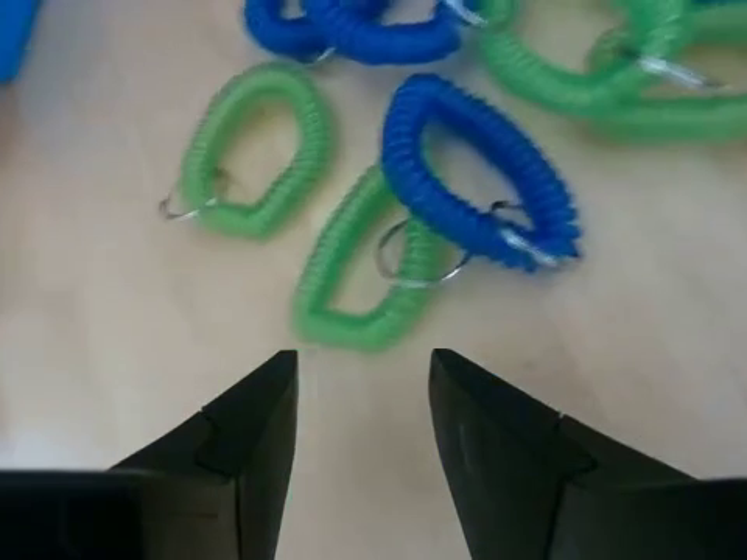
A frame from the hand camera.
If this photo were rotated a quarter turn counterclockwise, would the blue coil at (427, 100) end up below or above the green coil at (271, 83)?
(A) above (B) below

A

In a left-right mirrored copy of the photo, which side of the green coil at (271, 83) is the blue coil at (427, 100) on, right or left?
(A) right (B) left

B

